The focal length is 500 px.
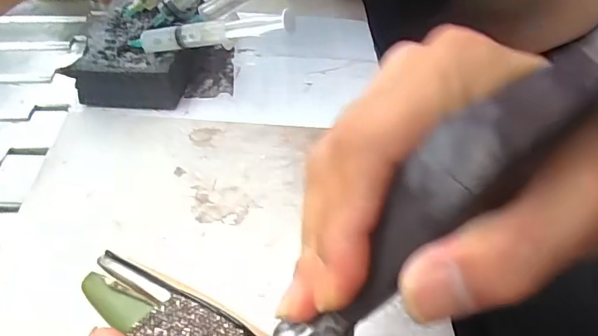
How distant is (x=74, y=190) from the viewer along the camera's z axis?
32.0cm

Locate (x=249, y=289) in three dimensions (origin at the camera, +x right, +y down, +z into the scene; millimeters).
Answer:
(-27, 66, 271)

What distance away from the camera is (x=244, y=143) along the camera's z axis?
14.07 inches

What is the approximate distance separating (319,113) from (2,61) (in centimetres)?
37.7

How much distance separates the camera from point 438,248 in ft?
0.45

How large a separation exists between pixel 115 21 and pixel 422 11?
320 millimetres

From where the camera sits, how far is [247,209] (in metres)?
0.31

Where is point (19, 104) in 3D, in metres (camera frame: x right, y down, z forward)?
(-0.271, -0.061, 0.475)

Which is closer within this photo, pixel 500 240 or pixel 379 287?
pixel 500 240

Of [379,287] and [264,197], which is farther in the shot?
[264,197]

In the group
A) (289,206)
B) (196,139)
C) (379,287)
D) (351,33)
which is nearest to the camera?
(379,287)

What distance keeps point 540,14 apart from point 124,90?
49.6 cm

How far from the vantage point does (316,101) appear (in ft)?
1.32

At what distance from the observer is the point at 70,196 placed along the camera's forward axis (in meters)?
0.32

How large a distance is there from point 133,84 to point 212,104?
0.06 metres

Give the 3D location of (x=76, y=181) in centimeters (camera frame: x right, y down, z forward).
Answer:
(-14.7, 0.9, 32.5)

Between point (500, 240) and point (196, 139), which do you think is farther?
point (196, 139)

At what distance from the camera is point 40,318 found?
255 millimetres

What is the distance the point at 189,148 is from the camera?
35.1 centimetres

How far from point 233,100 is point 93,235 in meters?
0.16

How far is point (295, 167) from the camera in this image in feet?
1.11

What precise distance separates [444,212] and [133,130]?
0.28 m

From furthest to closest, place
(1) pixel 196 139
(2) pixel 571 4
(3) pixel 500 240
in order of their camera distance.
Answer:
1. (2) pixel 571 4
2. (1) pixel 196 139
3. (3) pixel 500 240
